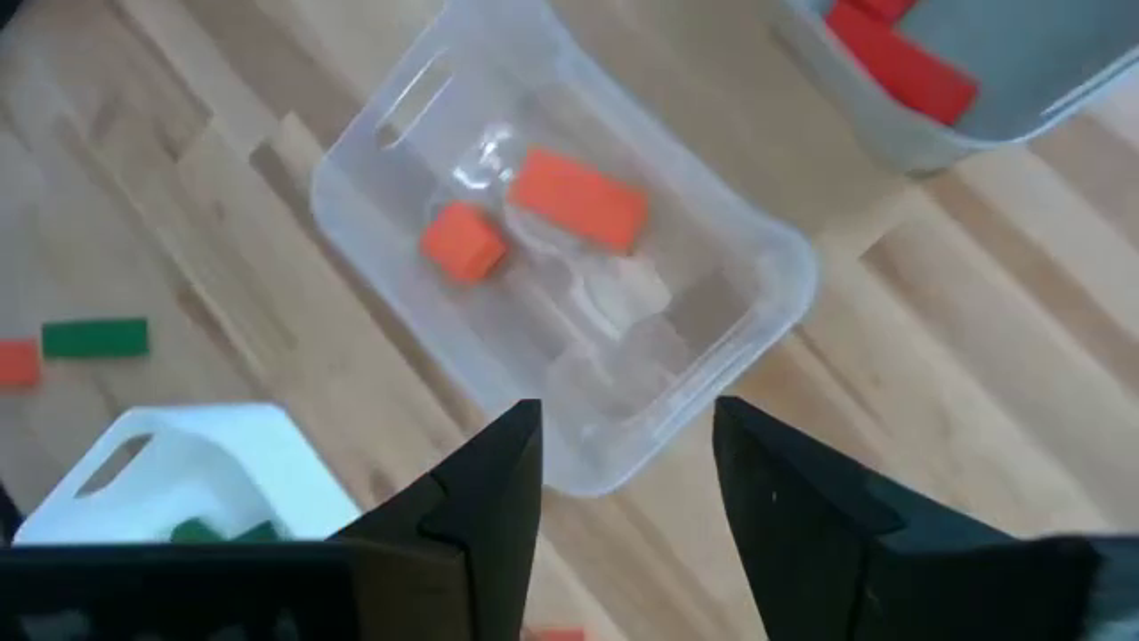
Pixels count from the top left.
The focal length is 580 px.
(1) Is the horizontal gap from the red block near x=928, y=86 to the right edge bigger than half the image width?
Solution: No
(2) Were both items moved onto the same ray from the camera without changing their distances, which would be the occluded one, the green block near x=109, y=337 or the red block near x=928, y=86?
Solution: The green block
(3) Rotate this image 180 degrees: would the green block near x=109, y=337 then appear lower than the red block near x=928, y=86?
Solution: No
(4) Along the image's horizontal, which way should someone push the red block near x=928, y=86 to move it toward the orange block near x=598, y=207, right or left?
Solution: Left
(5) Which statement about distance from the camera is false: the red block near x=928, y=86 is nearer or the green block near x=109, y=337 is nearer?
Solution: The green block is nearer
